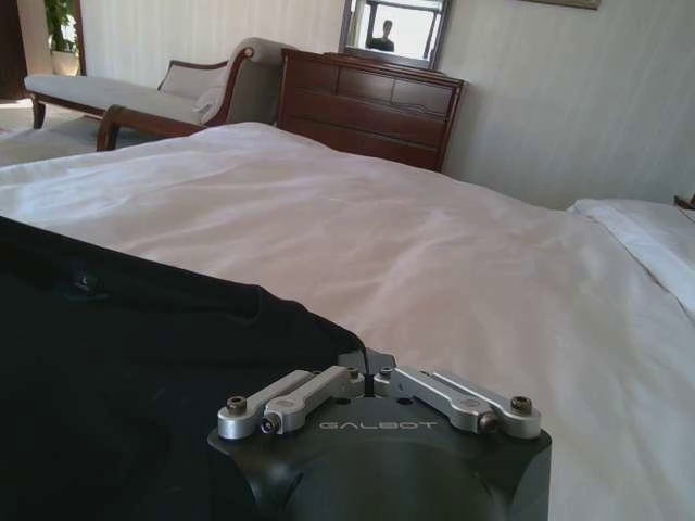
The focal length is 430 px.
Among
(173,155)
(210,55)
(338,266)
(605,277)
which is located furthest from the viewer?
(210,55)

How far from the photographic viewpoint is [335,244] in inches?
23.51

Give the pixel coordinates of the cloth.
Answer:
(291, 334)

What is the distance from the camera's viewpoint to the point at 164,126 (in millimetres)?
1428

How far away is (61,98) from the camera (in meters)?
2.946

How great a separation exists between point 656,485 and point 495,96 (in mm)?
2848

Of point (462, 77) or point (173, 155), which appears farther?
point (462, 77)

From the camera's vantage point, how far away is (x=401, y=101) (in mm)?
2508

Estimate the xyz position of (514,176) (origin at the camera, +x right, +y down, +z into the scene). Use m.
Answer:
(1.170, -0.594, 2.888)

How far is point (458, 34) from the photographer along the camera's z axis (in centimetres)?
269.1

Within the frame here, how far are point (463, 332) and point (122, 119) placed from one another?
57.74 inches

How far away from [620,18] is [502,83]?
0.683 meters

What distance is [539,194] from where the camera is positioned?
9.432 feet

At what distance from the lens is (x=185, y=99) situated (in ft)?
10.028

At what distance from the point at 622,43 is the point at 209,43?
2.781 metres

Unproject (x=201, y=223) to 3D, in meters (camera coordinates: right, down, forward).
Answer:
(-0.193, -0.056, 0.585)

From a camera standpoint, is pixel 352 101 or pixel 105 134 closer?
pixel 105 134

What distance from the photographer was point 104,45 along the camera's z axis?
348.4 cm
